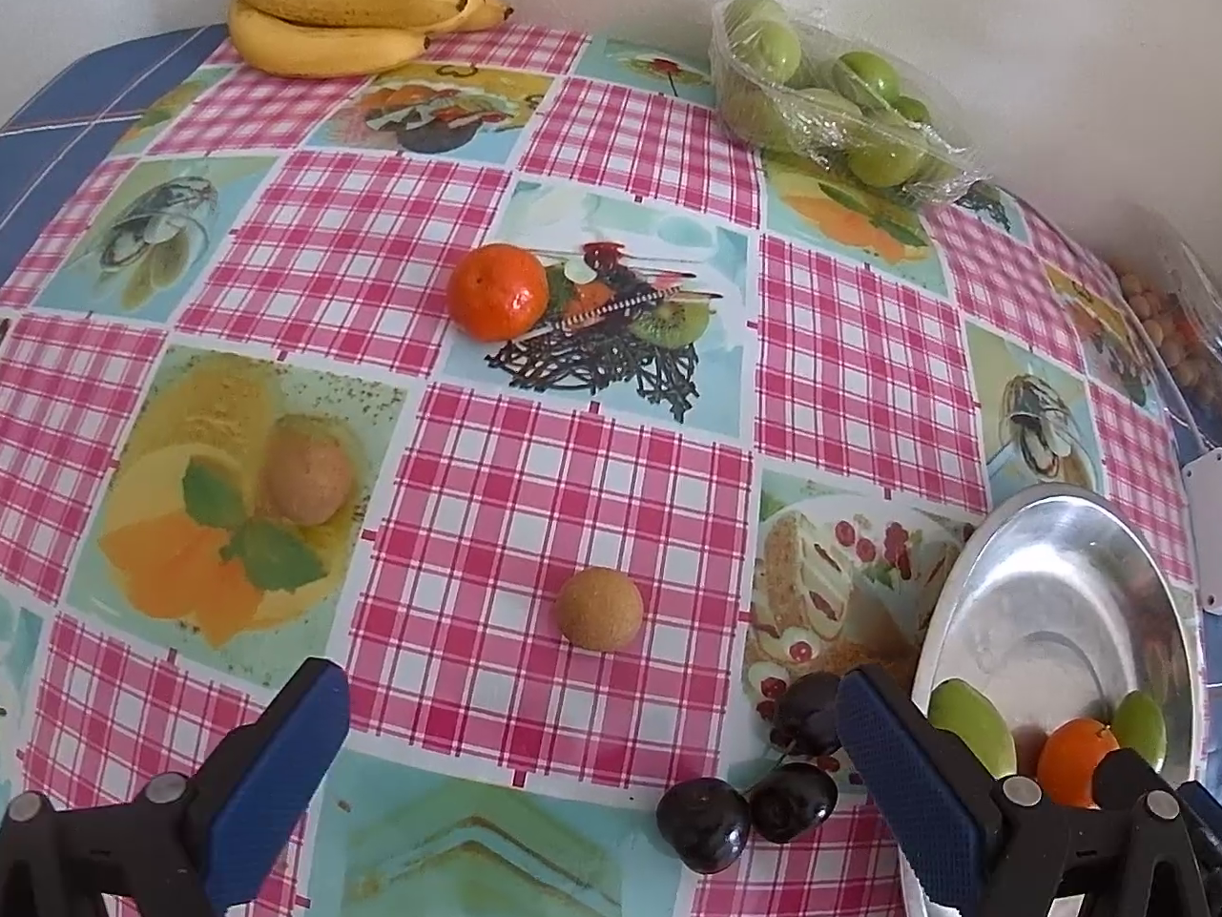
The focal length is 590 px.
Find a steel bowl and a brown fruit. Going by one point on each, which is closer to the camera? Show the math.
Steel bowl: pixel (1057, 614), depth ≈ 21.0 cm
Brown fruit: pixel (602, 610), depth ≈ 16.6 cm
Compare the depths: 16.6 < 21.0
Closer to the camera: brown fruit
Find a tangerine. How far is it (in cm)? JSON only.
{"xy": [495, 295], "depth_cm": 19.6}
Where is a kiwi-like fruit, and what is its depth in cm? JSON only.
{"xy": [671, 325], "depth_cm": 23.4}
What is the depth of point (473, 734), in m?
0.17
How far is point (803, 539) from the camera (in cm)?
20.5
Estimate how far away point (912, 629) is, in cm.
19.9
